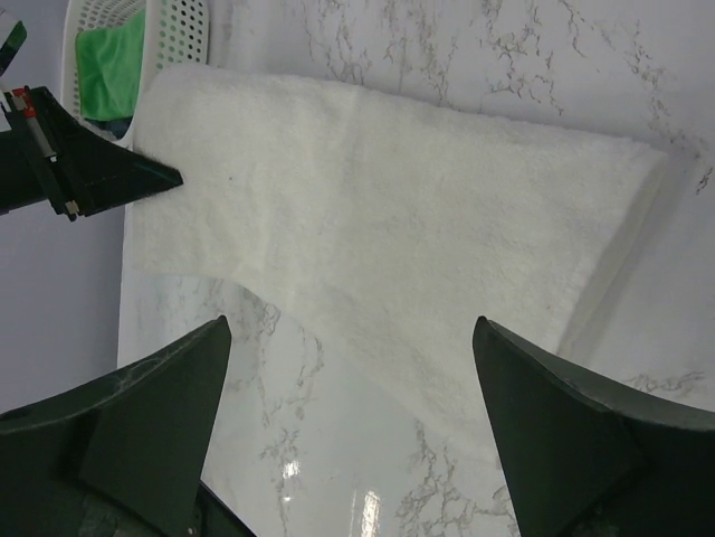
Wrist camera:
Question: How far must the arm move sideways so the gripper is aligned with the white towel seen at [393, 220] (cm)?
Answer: 3.1 cm right

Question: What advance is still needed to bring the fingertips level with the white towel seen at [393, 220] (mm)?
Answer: 154 mm

